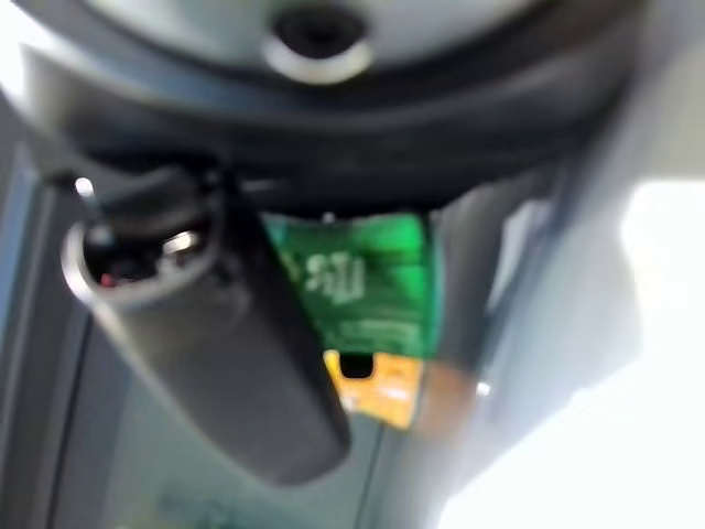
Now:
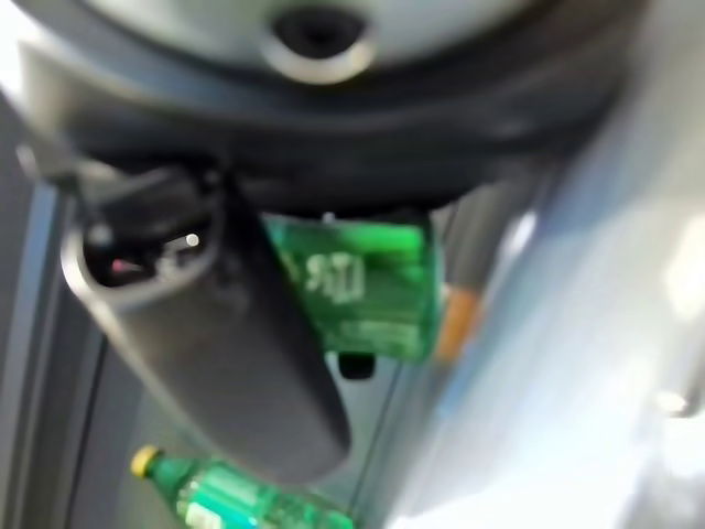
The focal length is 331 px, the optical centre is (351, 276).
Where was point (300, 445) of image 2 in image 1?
moved
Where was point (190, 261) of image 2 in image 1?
on the gripper
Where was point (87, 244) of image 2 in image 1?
on the gripper
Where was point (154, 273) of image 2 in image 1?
on the gripper
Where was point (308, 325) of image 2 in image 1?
on the gripper
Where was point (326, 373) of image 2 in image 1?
on the gripper
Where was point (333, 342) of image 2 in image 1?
on the gripper
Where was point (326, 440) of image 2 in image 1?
on the gripper
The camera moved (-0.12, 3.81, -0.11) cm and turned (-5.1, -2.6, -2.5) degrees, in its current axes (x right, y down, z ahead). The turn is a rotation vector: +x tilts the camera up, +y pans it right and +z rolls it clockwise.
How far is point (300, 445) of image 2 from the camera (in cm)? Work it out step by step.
In image 1: it moved, so can't triangulate
Depth ≈ 6.6 cm
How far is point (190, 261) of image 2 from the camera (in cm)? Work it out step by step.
In image 1: it moves with the camera, so can't triangulate
Depth ≈ 5.3 cm
